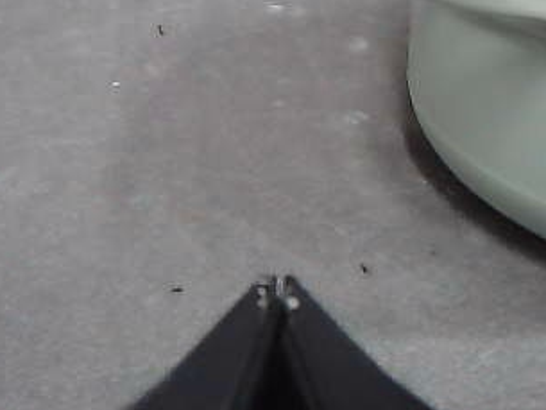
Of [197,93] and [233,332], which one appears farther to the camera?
[197,93]

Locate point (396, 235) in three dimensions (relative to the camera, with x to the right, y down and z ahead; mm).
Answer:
(50, 12, 330)

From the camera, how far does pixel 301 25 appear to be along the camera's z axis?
19.66 inches

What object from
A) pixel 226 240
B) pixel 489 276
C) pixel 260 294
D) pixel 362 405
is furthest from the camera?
pixel 226 240

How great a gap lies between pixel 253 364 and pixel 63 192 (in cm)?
29.0

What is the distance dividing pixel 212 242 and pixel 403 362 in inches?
3.89

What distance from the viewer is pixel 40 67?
1.584 ft

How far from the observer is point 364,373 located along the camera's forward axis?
0.323 ft

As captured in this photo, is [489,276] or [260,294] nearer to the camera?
[260,294]

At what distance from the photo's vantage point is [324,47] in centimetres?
47.3

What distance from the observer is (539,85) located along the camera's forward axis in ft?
0.863

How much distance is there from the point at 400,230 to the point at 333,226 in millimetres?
27

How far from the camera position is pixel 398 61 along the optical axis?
45.2cm

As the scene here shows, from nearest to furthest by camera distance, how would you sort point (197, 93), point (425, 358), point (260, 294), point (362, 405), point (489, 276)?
point (362, 405) → point (260, 294) → point (425, 358) → point (489, 276) → point (197, 93)

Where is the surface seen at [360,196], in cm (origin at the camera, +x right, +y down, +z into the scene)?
(3.8, -0.4, 35.4)

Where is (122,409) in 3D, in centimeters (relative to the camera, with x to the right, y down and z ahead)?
(-4.9, 6.6, 27.3)

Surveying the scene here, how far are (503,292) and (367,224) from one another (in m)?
0.063

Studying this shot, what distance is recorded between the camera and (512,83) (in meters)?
0.270

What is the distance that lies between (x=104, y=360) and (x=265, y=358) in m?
0.191

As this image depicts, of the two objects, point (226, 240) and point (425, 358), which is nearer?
point (425, 358)

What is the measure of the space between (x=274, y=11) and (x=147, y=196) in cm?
20.4

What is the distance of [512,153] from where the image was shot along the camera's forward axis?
28.9 cm

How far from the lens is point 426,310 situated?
29.6 cm
